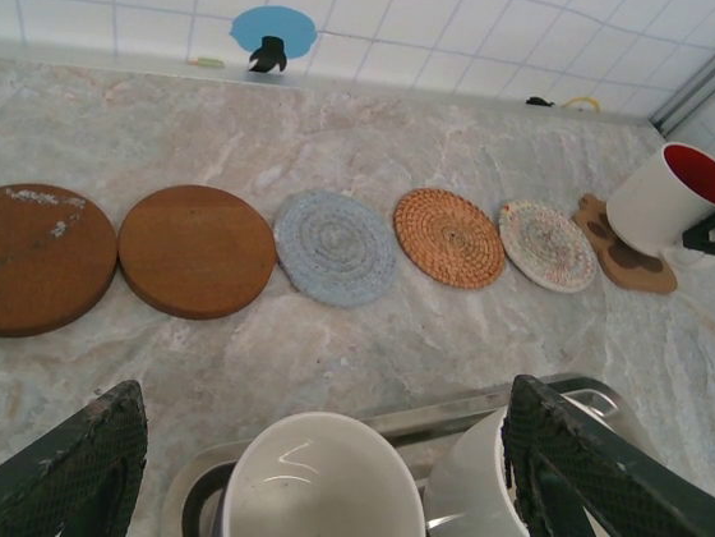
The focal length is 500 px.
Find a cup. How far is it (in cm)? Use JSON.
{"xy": [676, 193], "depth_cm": 43.2}
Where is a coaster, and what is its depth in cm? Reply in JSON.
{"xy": [622, 252], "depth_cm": 50.5}
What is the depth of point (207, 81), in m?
0.482
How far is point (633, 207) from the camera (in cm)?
46.9
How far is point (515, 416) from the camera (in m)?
0.091
